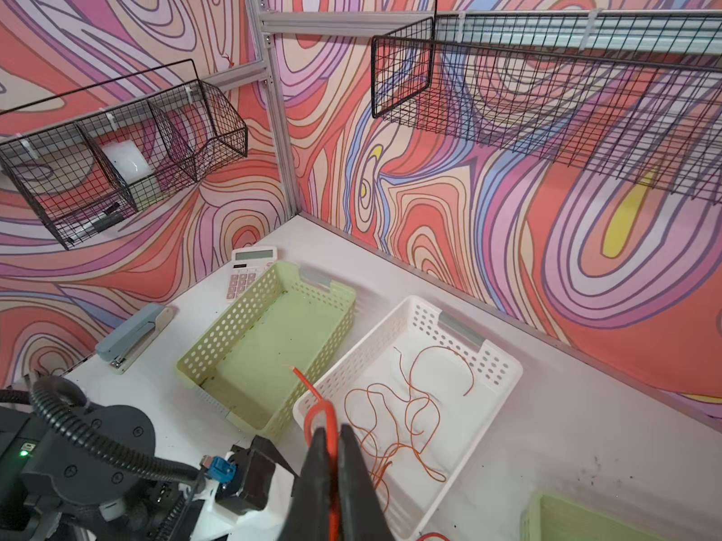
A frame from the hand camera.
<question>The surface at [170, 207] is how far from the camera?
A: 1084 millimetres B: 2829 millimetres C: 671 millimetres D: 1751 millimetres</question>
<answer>C</answer>
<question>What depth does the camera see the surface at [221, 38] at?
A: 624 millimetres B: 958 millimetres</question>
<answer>A</answer>
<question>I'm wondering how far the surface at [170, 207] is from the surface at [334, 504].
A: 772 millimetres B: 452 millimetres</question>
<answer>A</answer>
